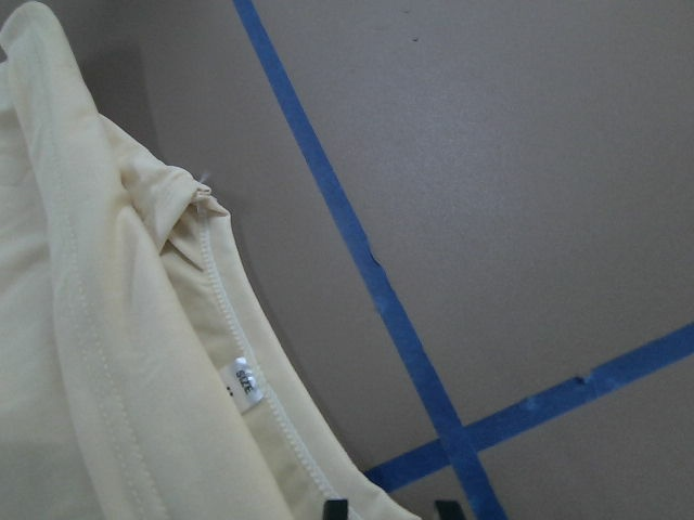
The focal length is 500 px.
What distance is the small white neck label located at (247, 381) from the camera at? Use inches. 8.1
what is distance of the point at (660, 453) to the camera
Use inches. 6.9
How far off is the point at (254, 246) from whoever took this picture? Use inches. 9.1
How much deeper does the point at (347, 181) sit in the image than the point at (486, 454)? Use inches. 2.1
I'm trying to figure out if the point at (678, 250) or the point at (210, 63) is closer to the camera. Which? point at (678, 250)
